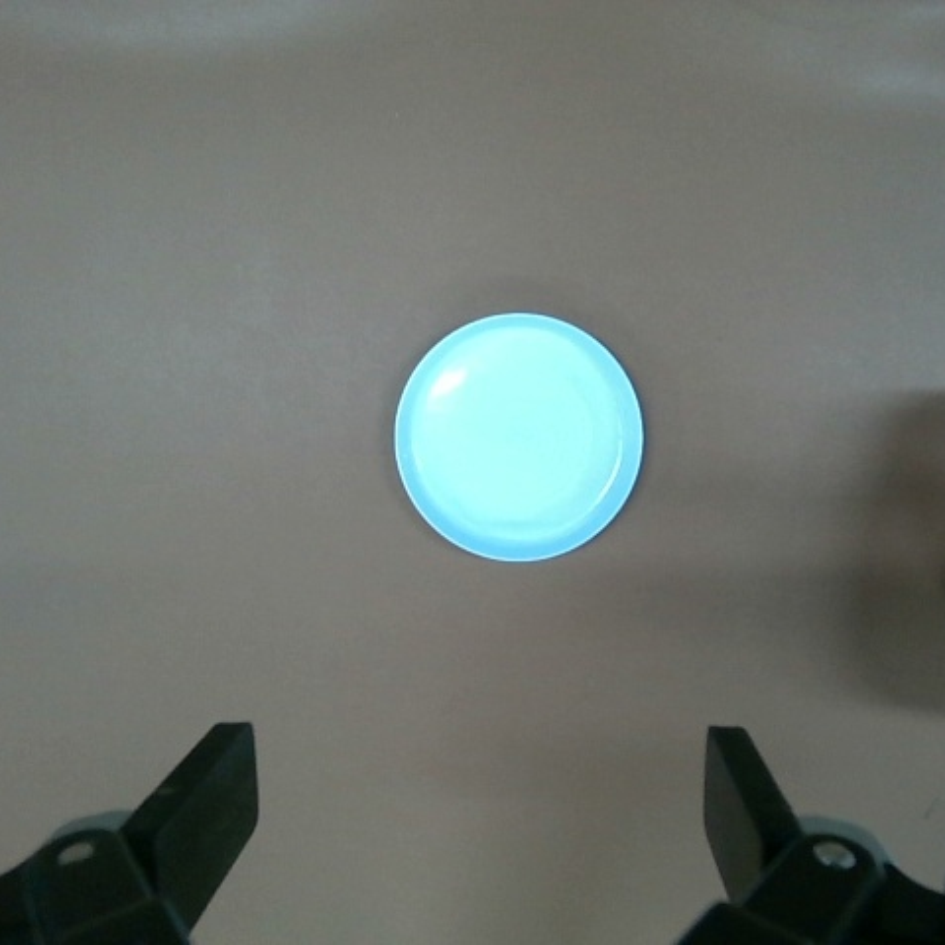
Please report the up or down distance, in the wrist camera image, between the gripper's pointing line and the light blue plate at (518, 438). A rough figure will do. 6 cm up.
Going 20 cm along the direction the fingers point: short of the light blue plate still? Yes.
